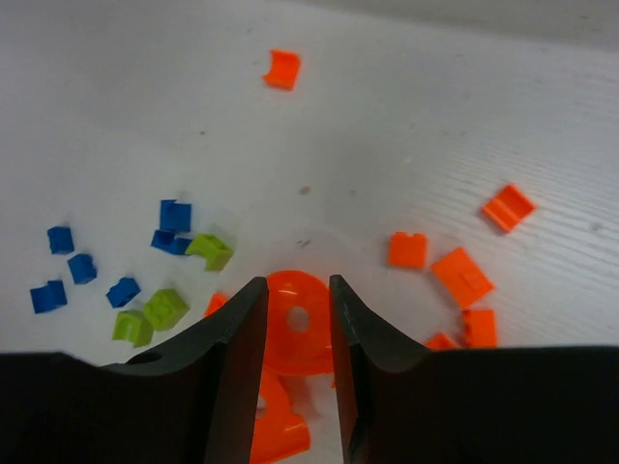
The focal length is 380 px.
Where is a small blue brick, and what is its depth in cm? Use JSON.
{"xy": [80, 265], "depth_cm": 22.2}
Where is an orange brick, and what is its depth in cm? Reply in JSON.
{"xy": [456, 271], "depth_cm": 15.8}
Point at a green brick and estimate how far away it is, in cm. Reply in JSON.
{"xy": [132, 328], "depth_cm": 20.6}
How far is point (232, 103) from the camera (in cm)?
21.2
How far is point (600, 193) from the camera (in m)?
0.160
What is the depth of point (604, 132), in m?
0.161
